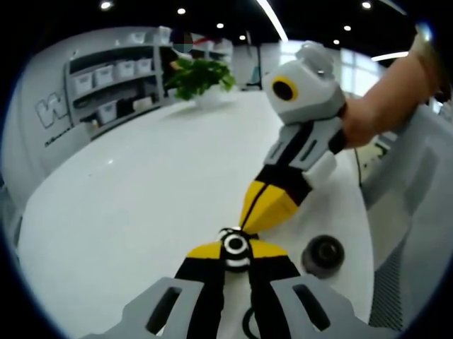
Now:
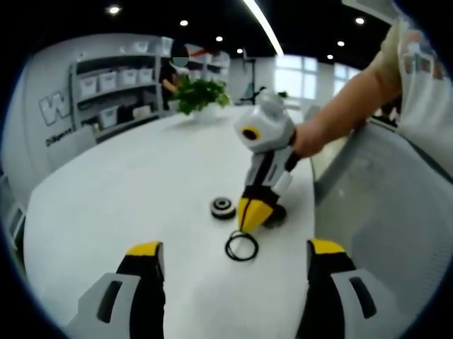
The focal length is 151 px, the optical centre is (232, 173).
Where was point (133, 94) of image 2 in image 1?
[132, 86]
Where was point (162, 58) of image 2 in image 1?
[161, 48]
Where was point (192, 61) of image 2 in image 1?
[194, 49]
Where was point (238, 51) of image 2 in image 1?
[241, 37]
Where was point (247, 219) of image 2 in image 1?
moved
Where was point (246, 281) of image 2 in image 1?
out of view
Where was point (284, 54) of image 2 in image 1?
[289, 39]
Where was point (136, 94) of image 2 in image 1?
[135, 87]
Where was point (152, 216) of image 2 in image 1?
[127, 251]
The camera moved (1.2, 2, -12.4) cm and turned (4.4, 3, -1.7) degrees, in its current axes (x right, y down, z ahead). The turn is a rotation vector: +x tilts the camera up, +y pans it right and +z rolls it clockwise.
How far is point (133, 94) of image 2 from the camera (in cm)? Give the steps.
Same point in image 1: (132, 86)
Lens distortion: too large to triangulate
Estimated depth ≈ 200.6 cm
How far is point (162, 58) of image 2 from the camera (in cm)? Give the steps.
Same point in image 1: (161, 48)
Lens distortion: too large to triangulate
Estimated depth ≈ 182.1 cm
